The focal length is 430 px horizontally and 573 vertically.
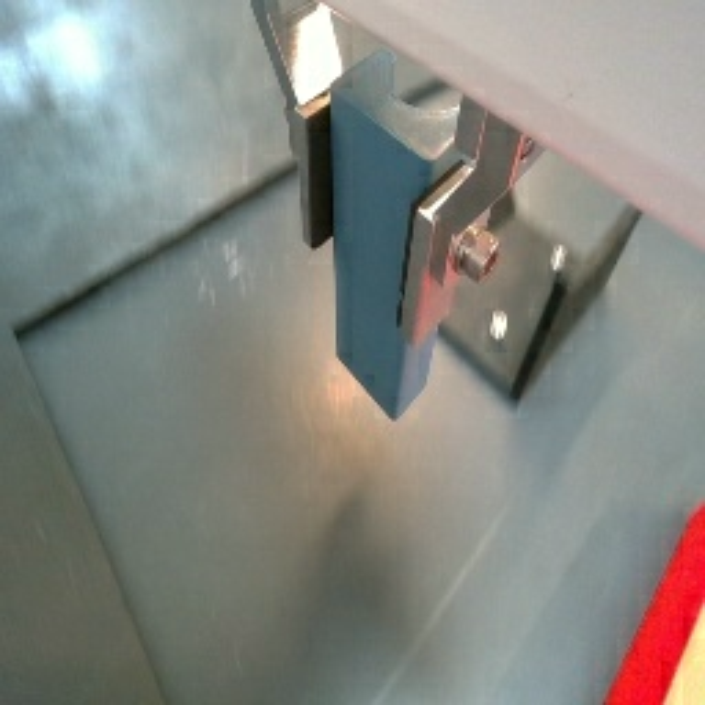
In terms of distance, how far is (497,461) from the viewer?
0.237m

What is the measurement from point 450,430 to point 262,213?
0.192 metres

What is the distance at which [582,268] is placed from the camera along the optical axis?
226 millimetres

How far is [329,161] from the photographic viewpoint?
0.469ft

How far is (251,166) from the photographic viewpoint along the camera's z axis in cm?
33.5

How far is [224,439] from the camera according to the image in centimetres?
23.7

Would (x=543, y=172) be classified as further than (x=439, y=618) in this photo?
Yes

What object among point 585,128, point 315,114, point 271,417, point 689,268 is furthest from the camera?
point 689,268

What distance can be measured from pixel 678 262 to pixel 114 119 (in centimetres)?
41.9

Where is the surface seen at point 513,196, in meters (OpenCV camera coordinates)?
(0.133, -0.093, 0.337)

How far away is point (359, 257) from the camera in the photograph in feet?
0.517

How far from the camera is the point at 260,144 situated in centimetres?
33.9

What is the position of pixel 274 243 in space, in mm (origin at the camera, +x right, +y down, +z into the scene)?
(-52, -62, 319)

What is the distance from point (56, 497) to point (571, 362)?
0.962ft

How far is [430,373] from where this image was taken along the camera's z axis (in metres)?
0.265

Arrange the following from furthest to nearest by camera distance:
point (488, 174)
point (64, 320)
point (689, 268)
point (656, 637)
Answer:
point (689, 268) → point (64, 320) → point (656, 637) → point (488, 174)

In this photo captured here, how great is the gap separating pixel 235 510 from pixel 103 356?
11.8 cm

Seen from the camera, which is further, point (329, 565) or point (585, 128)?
point (329, 565)

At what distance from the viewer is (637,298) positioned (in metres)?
0.306

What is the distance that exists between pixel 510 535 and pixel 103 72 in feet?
1.083

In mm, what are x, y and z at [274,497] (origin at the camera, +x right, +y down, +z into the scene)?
(-36, 55, 222)

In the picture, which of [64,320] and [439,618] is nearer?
[439,618]

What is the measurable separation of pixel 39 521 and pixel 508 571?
0.213 m
